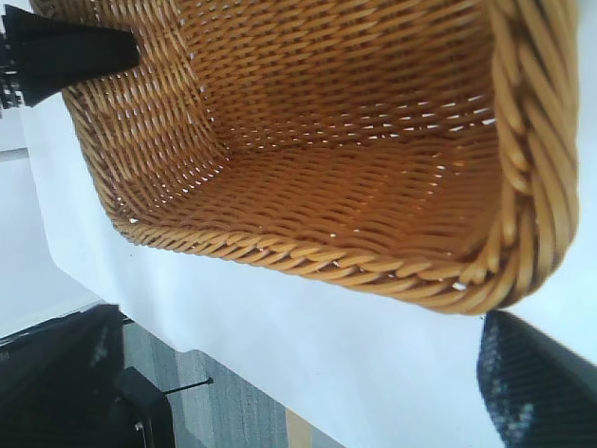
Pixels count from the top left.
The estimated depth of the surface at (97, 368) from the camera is 108 mm.
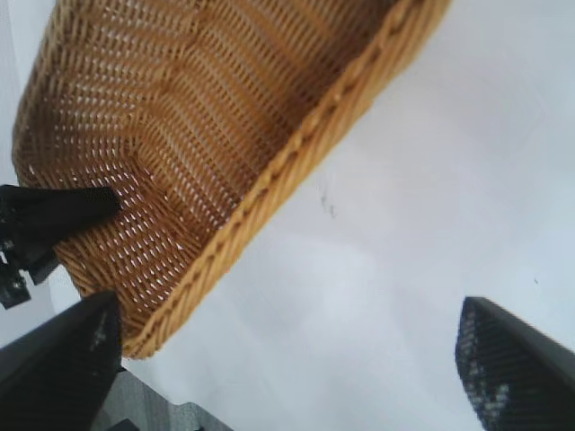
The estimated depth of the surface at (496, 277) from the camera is 237 mm.
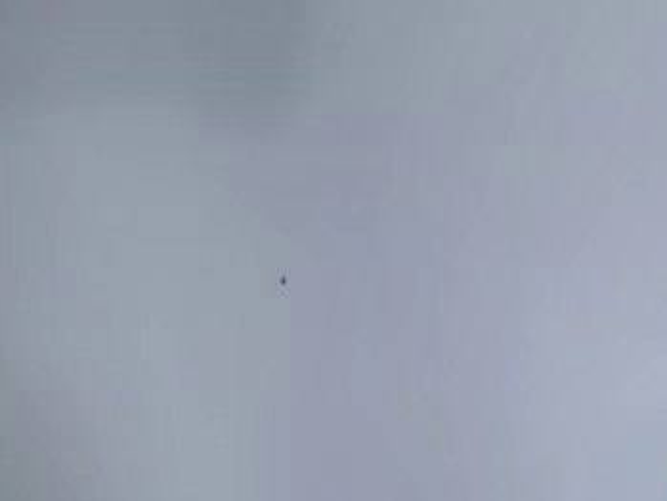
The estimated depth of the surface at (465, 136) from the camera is 284 mm.
